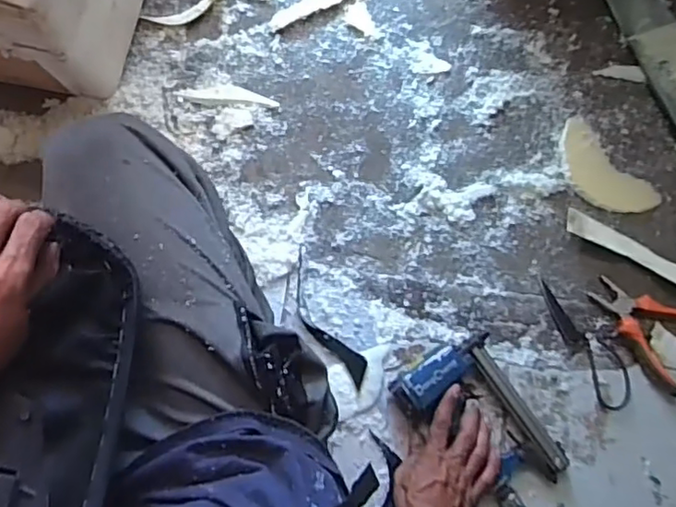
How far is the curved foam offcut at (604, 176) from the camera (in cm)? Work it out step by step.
Opposite edges: (566, 120), (656, 207)
True size across the view ≈ 17.4 cm
Size in the image = sqrt((656 - 566)^2 + (207 - 120)^2) = 125 px
Focal length ≈ 600 px
Distance = focal length * true size / size in the image = 600 * 17.4 / 125 = 83.5 cm
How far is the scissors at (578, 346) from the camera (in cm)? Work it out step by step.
Opposite edges: (544, 279), (617, 411)
True size across the view ≈ 20.3 cm
Size in the image = sqrt((617 - 544)^2 + (411 - 279)^2) = 151 px
Distance = focal length * true size / size in the image = 600 * 20.3 / 151 = 80.7 cm
